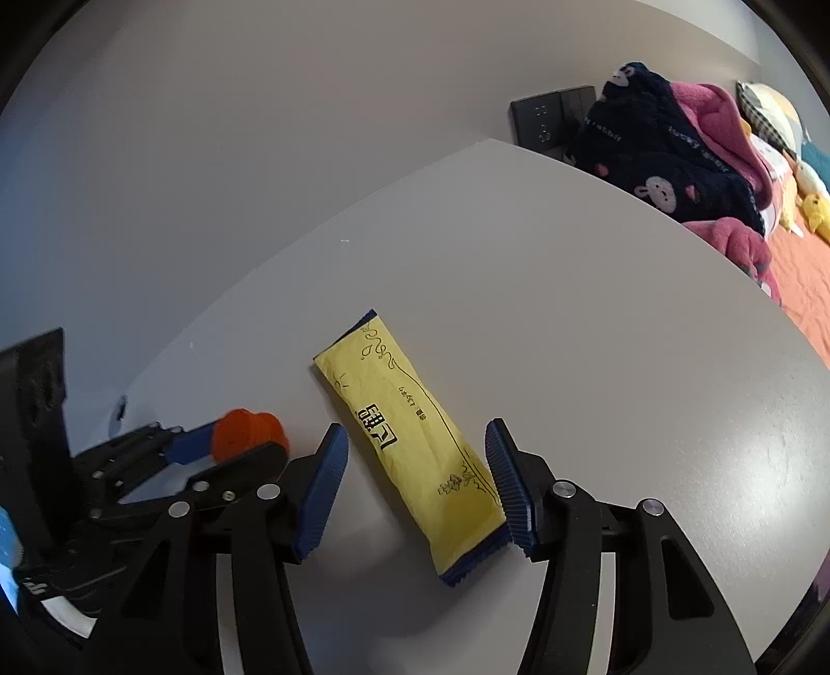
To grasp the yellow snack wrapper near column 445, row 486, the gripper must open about 3.5 cm.
